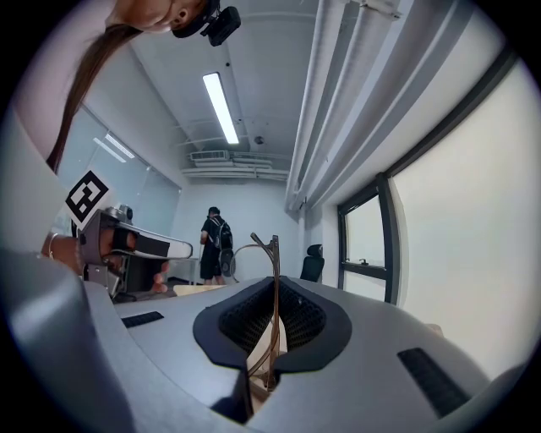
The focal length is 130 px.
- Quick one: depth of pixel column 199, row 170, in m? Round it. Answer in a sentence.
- As far as I can tell, pixel column 199, row 170 is 2.7 m from the camera.
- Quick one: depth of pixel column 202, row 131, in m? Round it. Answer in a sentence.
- As far as I can tell, pixel column 202, row 131 is 2.3 m from the camera.
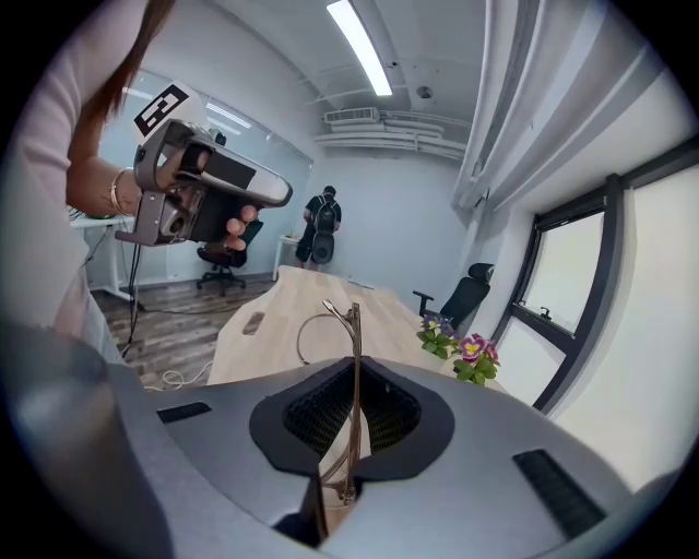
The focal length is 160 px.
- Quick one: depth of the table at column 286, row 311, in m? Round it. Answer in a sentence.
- As far as I can tell, the table at column 286, row 311 is 0.5 m from the camera.
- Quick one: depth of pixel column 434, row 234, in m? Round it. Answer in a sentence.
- As far as I can tell, pixel column 434, row 234 is 2.4 m from the camera.
